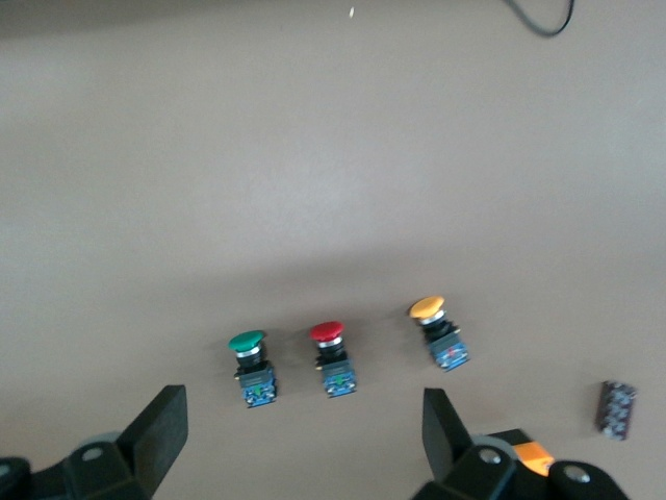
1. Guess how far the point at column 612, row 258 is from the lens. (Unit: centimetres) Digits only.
48.3
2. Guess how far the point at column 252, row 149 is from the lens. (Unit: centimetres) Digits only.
45.1
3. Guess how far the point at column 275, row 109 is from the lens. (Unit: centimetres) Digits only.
44.9
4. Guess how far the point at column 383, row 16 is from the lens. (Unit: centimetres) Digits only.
44.8
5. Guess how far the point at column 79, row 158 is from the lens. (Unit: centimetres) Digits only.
44.2
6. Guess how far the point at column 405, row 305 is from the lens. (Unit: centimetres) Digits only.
47.4
